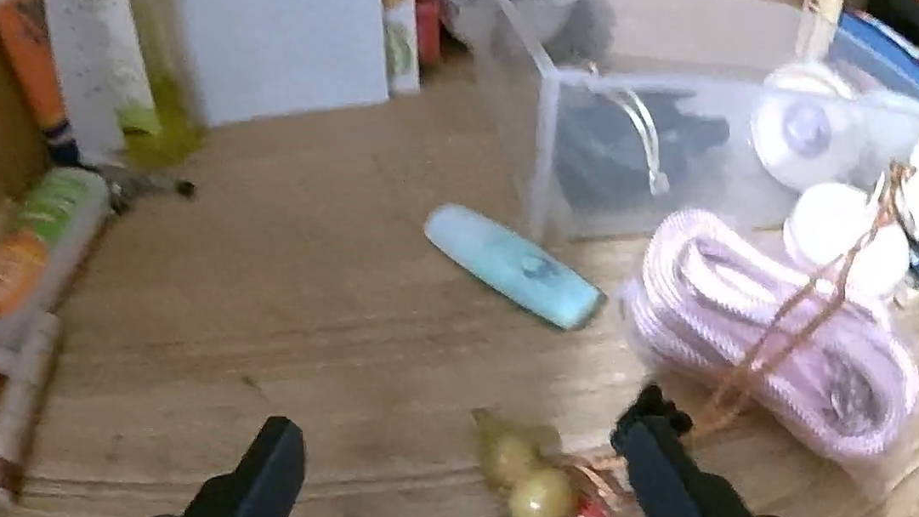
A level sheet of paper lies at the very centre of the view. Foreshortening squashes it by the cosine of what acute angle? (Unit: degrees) about 47°
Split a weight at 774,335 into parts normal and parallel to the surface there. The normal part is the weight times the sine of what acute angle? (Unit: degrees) about 77°
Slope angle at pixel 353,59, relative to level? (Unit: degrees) about 88°
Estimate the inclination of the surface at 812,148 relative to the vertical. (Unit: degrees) about 5°
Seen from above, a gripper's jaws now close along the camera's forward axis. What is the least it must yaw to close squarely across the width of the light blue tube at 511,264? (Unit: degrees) about 42°
